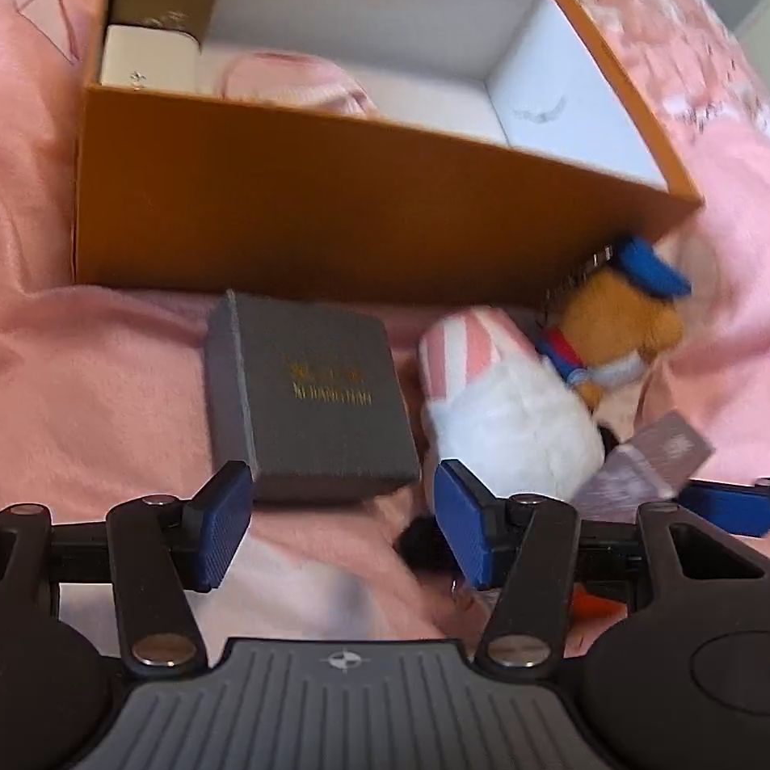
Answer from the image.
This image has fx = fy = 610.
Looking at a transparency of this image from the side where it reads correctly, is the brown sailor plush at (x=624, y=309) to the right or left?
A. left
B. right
B.
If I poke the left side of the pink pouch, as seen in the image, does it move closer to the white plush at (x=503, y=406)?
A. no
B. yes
B.
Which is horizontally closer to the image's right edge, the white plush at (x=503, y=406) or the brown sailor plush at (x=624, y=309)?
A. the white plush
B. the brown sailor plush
B.
